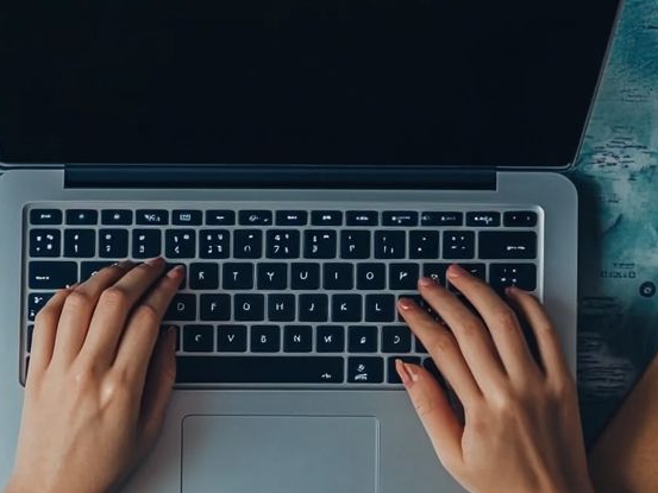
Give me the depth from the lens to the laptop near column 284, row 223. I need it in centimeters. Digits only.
88
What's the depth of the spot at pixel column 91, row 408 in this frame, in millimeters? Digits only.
857
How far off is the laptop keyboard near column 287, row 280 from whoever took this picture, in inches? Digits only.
35
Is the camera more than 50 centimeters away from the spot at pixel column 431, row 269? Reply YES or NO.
YES
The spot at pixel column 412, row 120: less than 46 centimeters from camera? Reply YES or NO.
NO
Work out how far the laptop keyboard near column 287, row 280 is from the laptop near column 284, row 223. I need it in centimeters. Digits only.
3
